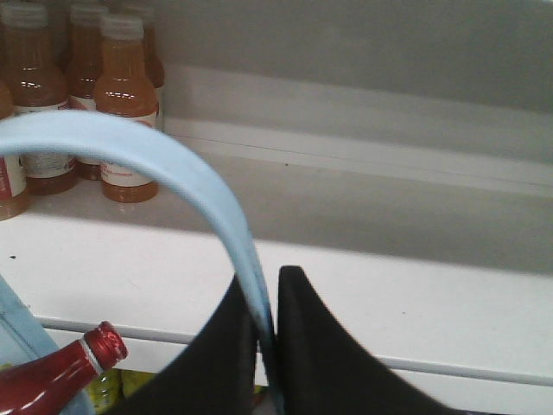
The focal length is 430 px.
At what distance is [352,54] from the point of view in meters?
0.566

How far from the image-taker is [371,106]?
596 millimetres

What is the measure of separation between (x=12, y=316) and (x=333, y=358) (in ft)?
0.601

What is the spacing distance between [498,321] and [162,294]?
307 mm

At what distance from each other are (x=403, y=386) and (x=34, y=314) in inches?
13.45

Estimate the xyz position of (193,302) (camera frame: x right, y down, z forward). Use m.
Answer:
(-0.061, 0.099, 0.368)

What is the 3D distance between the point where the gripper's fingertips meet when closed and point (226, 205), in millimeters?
33

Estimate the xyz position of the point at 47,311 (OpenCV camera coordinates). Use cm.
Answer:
(-17.0, 9.8, 33.9)

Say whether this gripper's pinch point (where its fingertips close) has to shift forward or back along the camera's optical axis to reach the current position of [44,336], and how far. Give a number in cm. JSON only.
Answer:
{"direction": "forward", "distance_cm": 9.7}

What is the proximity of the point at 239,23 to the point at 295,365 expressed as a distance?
539 millimetres

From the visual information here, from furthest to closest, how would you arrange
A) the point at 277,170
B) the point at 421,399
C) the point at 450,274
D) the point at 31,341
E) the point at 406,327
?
the point at 277,170
the point at 450,274
the point at 406,327
the point at 31,341
the point at 421,399

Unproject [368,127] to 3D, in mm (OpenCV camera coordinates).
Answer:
(145, -83, 609)

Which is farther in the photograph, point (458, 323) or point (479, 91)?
point (479, 91)

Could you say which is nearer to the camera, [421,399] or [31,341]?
[421,399]

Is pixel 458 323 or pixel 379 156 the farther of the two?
pixel 379 156

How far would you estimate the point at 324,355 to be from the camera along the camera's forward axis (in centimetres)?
7.7

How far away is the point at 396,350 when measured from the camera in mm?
353

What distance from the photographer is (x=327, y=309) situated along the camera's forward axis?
0.095 meters

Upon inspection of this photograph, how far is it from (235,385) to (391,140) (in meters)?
0.587

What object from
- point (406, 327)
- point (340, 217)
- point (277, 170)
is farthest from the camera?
point (277, 170)

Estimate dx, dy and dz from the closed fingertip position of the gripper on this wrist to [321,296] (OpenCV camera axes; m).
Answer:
(0.051, 0.070, 0.271)

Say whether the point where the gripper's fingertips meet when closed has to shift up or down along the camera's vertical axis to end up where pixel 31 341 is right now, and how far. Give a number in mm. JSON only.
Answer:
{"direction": "down", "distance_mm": 45}

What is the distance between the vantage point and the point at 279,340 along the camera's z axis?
0.350 ft

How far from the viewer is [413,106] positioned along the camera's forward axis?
59.1 cm

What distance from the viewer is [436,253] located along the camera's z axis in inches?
18.99

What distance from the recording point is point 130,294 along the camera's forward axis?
0.368m

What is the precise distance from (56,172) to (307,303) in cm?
45.2
